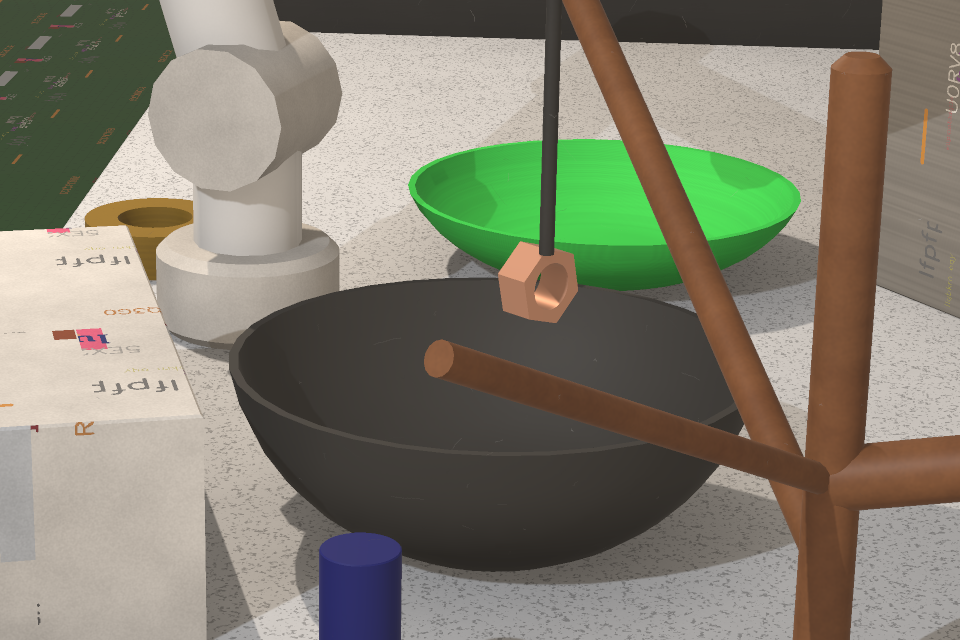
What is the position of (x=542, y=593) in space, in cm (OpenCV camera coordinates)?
(1.9, 8.4, 78.5)

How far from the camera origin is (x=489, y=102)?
1.385 metres

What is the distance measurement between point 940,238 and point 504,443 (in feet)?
0.853

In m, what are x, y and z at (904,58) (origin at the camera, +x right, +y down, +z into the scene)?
(0.175, -0.108, 1.051)

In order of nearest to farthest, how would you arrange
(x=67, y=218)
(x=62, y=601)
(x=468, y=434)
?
(x=62, y=601) → (x=468, y=434) → (x=67, y=218)

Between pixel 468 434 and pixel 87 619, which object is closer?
pixel 87 619

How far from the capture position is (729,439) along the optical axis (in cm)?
39.1

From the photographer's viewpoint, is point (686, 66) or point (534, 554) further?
point (686, 66)

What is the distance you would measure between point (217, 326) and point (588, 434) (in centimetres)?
18.2

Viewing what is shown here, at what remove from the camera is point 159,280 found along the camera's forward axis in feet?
3.290

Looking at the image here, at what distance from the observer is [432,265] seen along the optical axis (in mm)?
1102

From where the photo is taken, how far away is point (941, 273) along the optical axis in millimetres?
1052

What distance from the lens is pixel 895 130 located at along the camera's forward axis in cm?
106.2

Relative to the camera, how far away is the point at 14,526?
2.365 feet

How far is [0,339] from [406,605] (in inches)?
5.85

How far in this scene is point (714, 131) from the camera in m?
1.335

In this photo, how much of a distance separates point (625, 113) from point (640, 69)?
38.51 inches
